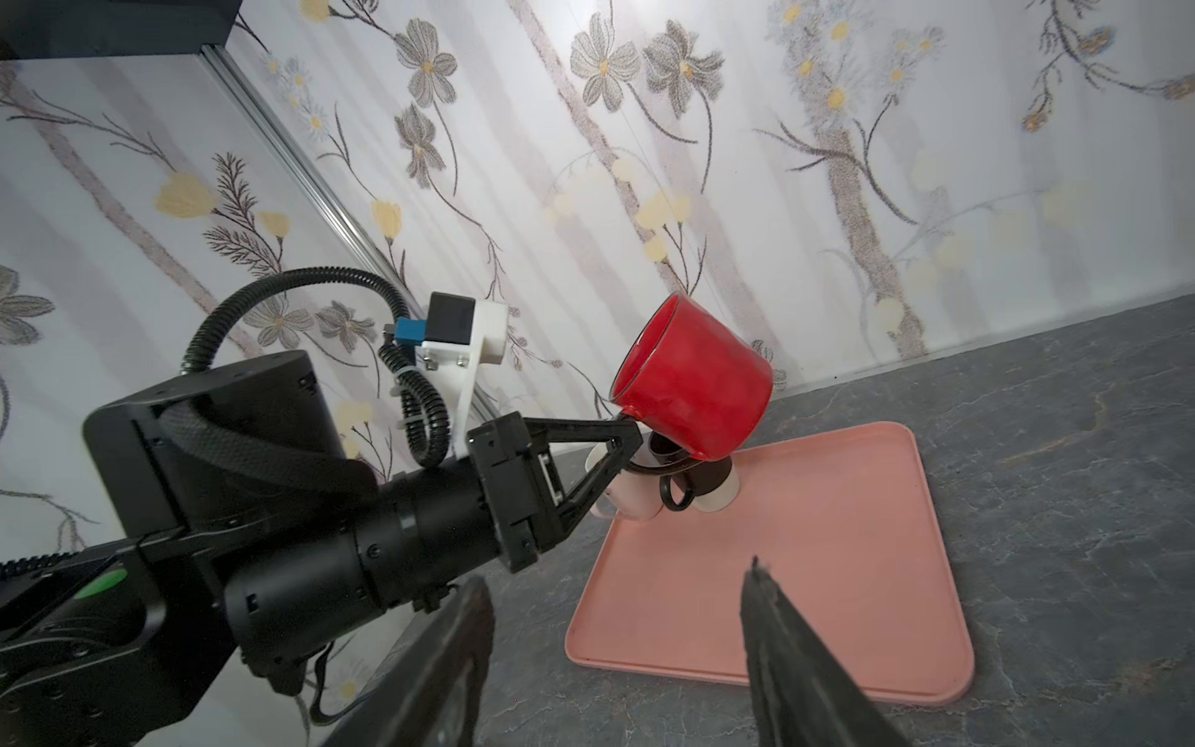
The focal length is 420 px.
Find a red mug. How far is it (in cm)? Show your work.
Pixel: (694, 380)
Edges: (663, 435), (729, 330)
Apparent size = √((729 − 663)² + (435 − 330)²) = 124 px
Physical size ≈ 7.7 cm
Depth = focal length × physical size / apparent size = 420 × 7.7 / 124 = 26.1 cm
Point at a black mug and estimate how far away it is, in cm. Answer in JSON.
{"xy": [703, 478], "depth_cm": 50.1}
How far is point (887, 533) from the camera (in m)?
0.382
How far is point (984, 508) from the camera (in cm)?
35.7
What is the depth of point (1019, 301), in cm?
50.5
